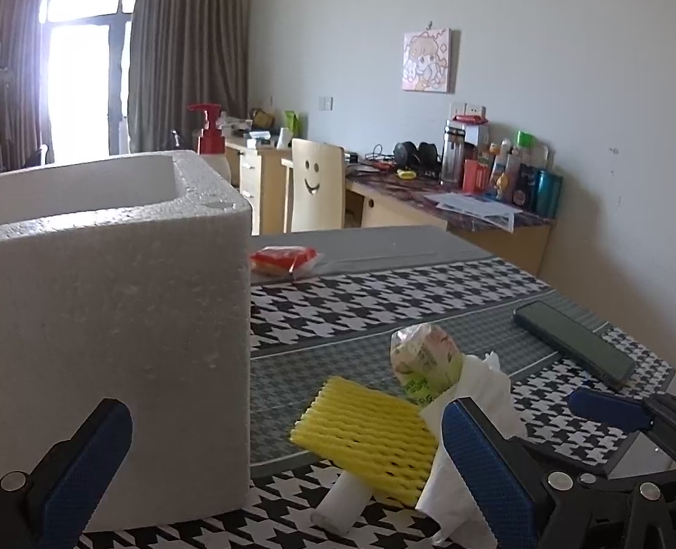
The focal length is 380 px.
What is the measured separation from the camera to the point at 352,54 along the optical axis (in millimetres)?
1923

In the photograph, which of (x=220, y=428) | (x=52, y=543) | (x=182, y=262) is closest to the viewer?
(x=52, y=543)

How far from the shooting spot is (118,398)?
0.352ft

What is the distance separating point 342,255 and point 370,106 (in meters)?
1.62

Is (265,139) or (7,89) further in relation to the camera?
(7,89)

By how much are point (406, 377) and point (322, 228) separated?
3.593 feet

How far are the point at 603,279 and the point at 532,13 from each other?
94.1cm

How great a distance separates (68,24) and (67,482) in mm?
4171

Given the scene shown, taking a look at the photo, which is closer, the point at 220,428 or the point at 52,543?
the point at 52,543

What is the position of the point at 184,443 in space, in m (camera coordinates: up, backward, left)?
(-0.067, -0.129, 0.059)

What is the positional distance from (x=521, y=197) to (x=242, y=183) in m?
1.52

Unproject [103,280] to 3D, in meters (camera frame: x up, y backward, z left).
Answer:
(-0.001, -0.091, 0.065)

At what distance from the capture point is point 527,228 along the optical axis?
1.00 meters

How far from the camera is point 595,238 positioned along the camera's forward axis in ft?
3.28

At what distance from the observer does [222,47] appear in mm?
3137

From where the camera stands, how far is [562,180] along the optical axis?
1070mm

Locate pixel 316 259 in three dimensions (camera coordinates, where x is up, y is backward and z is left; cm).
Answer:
(1.8, -47.0, 2.6)

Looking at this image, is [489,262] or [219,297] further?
[489,262]

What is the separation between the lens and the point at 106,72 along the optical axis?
2.75 meters

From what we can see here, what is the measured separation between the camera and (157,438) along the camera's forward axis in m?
0.12

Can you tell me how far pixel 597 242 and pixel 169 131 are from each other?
3.53 m

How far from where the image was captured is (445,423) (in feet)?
0.35

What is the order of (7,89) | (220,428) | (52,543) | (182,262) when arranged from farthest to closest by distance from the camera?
(7,89)
(220,428)
(182,262)
(52,543)
